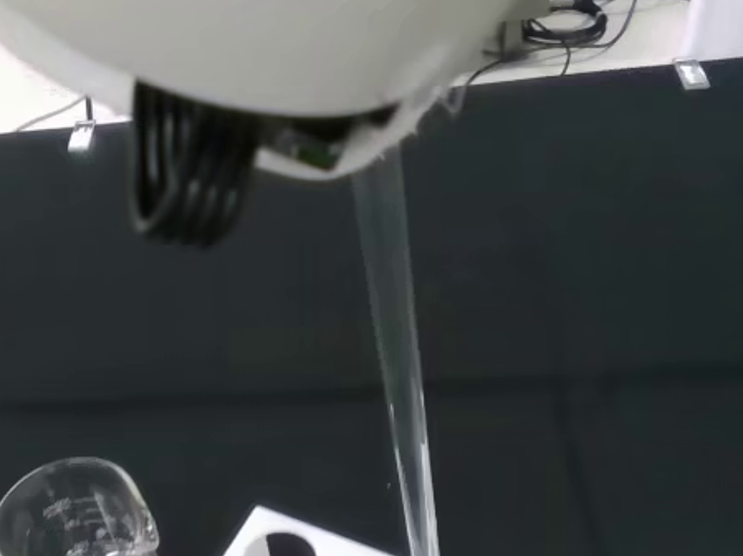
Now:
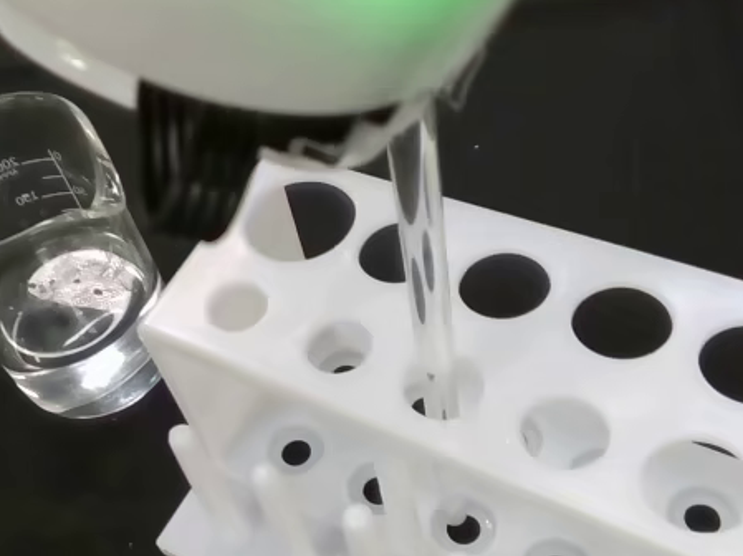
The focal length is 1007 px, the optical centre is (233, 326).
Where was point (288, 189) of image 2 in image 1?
[268, 537]
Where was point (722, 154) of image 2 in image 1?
[556, 501]
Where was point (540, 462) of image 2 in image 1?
out of view
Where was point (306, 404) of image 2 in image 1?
out of view
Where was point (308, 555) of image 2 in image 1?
out of view
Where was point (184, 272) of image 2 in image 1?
out of view
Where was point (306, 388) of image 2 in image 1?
out of view
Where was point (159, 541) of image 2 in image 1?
out of view
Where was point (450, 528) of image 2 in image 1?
out of view
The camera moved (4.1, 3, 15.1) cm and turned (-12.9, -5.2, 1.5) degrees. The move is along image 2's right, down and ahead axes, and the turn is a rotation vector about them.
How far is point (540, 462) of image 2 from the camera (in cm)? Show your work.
Same point in image 1: out of view, so can't triangulate
Estimated depth ≈ 22.2 cm
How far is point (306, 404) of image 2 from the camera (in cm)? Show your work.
Same point in image 1: out of view, so can't triangulate
Estimated depth ≈ 25.1 cm
